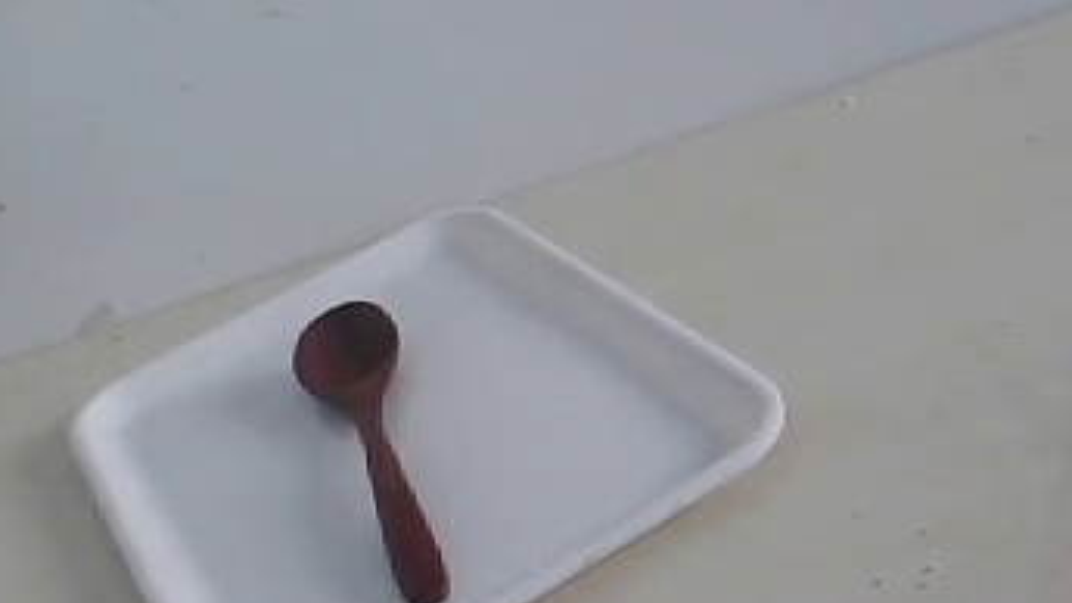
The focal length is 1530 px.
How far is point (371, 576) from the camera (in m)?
0.478
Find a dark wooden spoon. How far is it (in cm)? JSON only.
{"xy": [346, 349], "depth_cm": 57.8}
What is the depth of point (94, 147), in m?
0.652
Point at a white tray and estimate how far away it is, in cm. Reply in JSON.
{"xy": [560, 418], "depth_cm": 51.9}
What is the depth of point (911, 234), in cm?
55.1
